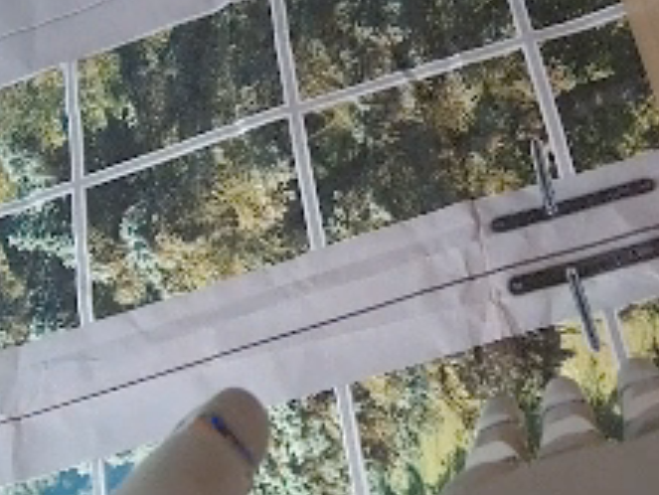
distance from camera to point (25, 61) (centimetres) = 69
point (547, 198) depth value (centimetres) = 48
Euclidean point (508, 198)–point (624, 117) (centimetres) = 11
